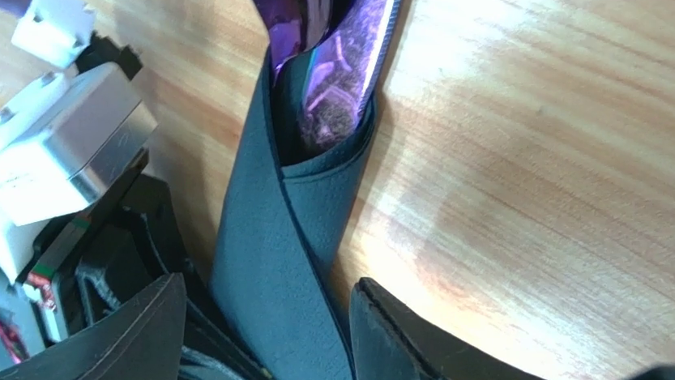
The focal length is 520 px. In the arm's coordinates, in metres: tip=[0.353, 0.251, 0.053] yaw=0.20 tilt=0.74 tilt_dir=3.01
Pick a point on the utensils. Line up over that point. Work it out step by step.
Utensils: at (327, 45)
Going straight down, the gripper lands at: (334, 229)
Gap right in the picture ≈ -0.008 m
Gap up in the picture ≈ 0.058 m
Picture right, in the arm's axes = (cos(yaw), sin(yaw)) = (cos(0.20), sin(0.20)) = (0.980, 0.199)
Picture up, in the arm's axes = (-sin(yaw), cos(yaw)) = (-0.199, 0.980)
Move = gap right × picture right + gap up × picture up = -0.008 × (0.980, 0.199) + 0.058 × (-0.199, 0.980) = (-0.019, 0.055) m
New position = tip + move = (0.353, 0.251) + (-0.019, 0.055) = (0.334, 0.306) m
Length of the move = √((-0.019)² + 0.055²) = 0.058 m
Lined up before the move (within 0.02 m)? 0.058 ≥ 0.02, so no
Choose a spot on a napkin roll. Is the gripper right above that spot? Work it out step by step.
Napkin roll: at (280, 252)
Going straight down, the gripper lands at: (334, 229)
Gap right in the picture ≈ -0.019 m
Gap up in the picture ≈ -0.019 m
Picture right, in the arm's axes = (cos(yaw), sin(yaw)) = (cos(0.20), sin(0.20)) = (0.980, 0.199)
Picture up, in the arm's axes = (-sin(yaw), cos(yaw)) = (-0.199, 0.980)
Move = gap right × picture right + gap up × picture up = -0.019 × (0.980, 0.199) + (-0.019) × (-0.199, 0.980) = (-0.015, -0.022) m
New position = tip + move = (0.353, 0.251) + (-0.015, -0.022) = (0.338, 0.229) m
Length of the move = √((-0.015)² + (-0.022)²) = 0.027 m
Lined up (within 0.02 m)? 0.027 ≥ 0.02, so no
